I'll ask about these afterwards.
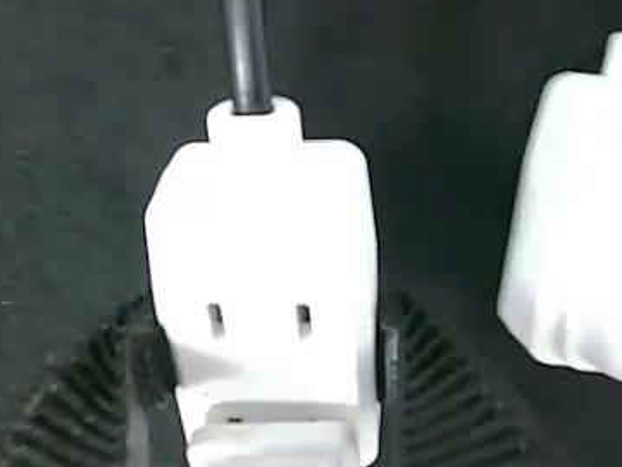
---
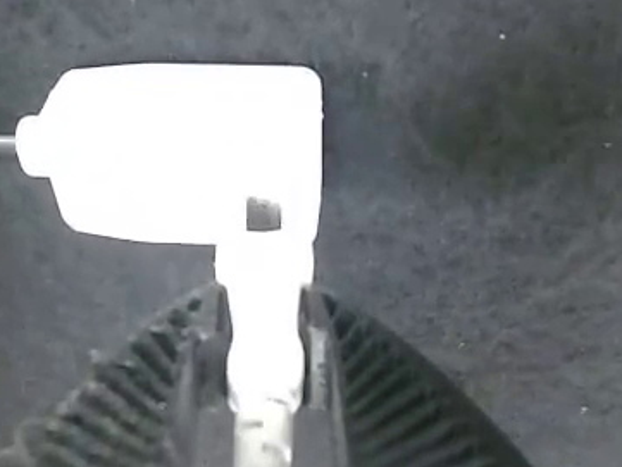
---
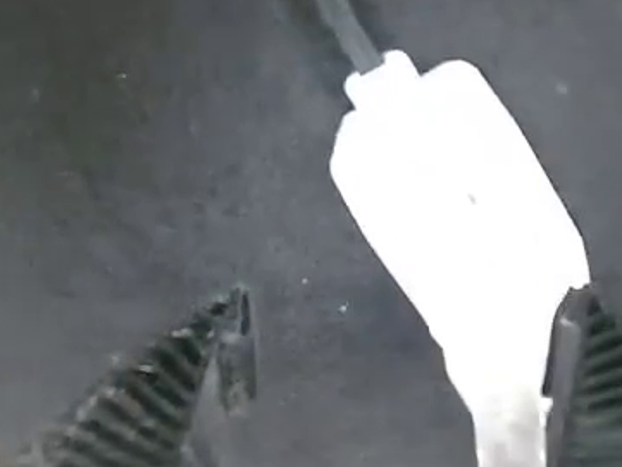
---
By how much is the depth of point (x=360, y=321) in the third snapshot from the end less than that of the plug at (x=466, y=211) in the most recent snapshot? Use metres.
0.030
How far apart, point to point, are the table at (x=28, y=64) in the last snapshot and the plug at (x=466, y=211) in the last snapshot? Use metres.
0.089
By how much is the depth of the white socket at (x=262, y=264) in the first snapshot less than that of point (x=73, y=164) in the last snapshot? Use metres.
0.054
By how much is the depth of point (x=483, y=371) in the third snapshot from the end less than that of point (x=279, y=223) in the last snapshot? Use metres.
0.056
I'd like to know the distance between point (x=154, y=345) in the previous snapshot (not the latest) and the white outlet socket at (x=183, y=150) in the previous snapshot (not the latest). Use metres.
0.037
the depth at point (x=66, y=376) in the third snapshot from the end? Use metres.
0.105
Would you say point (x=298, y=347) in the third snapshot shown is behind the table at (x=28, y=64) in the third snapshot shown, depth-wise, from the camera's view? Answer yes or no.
Yes
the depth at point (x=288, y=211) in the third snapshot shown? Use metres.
0.162
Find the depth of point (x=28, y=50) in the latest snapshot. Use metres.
0.150
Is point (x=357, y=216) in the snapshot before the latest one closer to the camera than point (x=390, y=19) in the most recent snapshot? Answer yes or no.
No
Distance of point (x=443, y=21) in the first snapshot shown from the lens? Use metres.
0.139
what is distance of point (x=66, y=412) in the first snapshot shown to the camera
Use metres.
0.099
